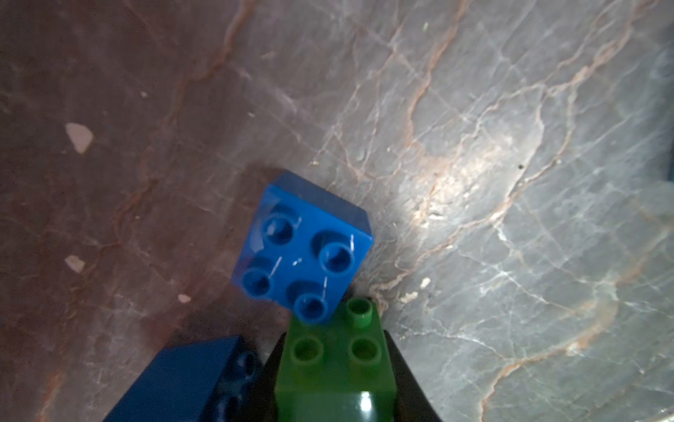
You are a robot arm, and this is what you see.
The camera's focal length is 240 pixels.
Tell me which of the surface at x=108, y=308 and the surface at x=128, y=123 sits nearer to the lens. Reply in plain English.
The closer one is the surface at x=128, y=123.
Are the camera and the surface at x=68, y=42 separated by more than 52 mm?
Yes
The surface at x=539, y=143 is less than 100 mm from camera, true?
Yes
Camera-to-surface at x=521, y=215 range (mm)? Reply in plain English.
80 mm from the camera.
